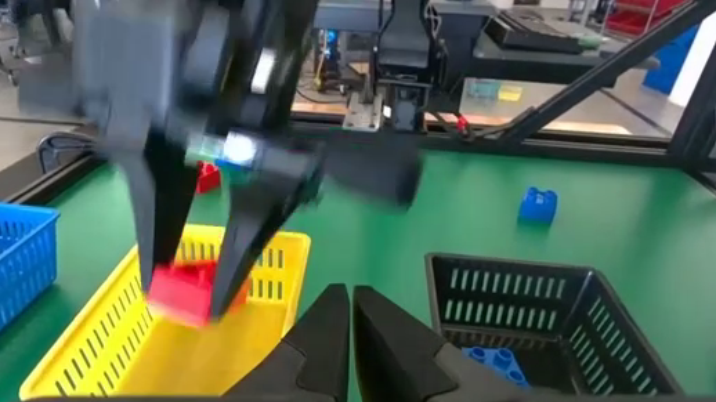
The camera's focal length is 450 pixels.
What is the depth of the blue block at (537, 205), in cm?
42.3
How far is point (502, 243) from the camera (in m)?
0.417
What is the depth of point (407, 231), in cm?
43.3
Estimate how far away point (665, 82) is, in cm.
353.8
